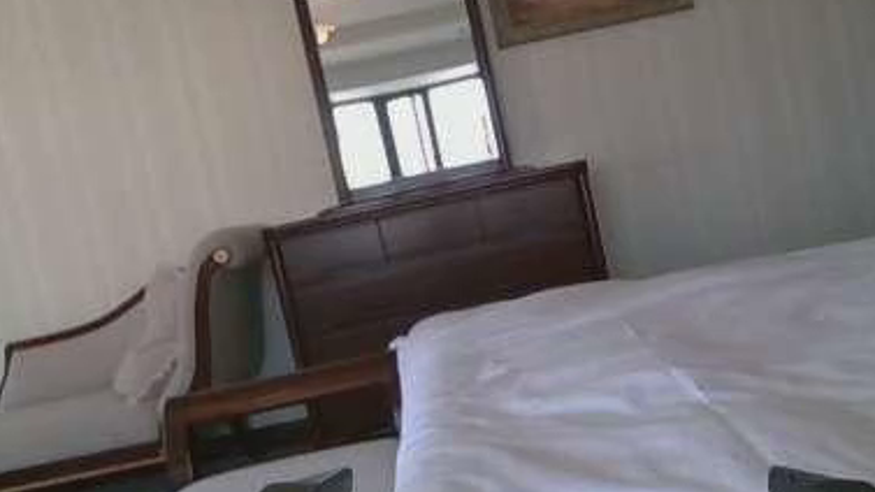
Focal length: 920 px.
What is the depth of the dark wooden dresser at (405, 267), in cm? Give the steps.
Physical size ≈ 112.1 cm
Edge pixels: (282, 297), (594, 223)
Apparent size = sqrt((594 - 282)^2 + (297 - 223)^2) = 321 px
Distance from the camera = focal length * physical size / apparent size = 920 * 112.1 / 321 = 321.3 cm
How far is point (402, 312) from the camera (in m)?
3.214
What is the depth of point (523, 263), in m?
3.233
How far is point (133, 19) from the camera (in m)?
3.552
